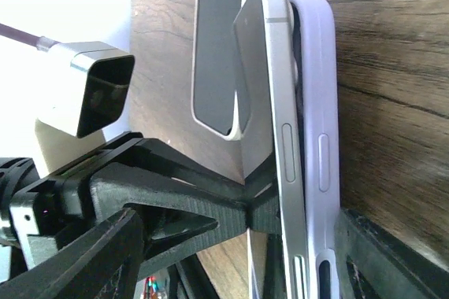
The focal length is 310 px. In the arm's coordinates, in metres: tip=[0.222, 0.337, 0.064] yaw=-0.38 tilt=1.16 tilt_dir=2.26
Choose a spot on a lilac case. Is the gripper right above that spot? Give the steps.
Lilac case: pixel (320, 133)
Where the gripper would land: (353, 208)
Error right in the image ≈ 0.012 m, after correcting for the viewing angle (in raw pixels, the point is left of the landing spot)
Error up in the image ≈ 0.030 m
Image right, in the arm's axes = (cos(yaw), sin(yaw)) = (cos(-0.38), sin(-0.38)) = (0.929, -0.371)
Image up, in the arm's axes = (-sin(yaw), cos(yaw)) = (0.371, 0.929)
Move = error right * image right + error up * image up = 0.012 * (0.929, -0.371) + 0.030 * (0.371, 0.929) = (0.022, 0.023) m
New position = tip + move = (0.222, 0.337) + (0.022, 0.023) = (0.244, 0.360) m
Length of the move = sqrt(0.022^2 + 0.023^2) = 0.032 m
Lined up (within 0.02 m)? 0.032 >= 0.02, so no
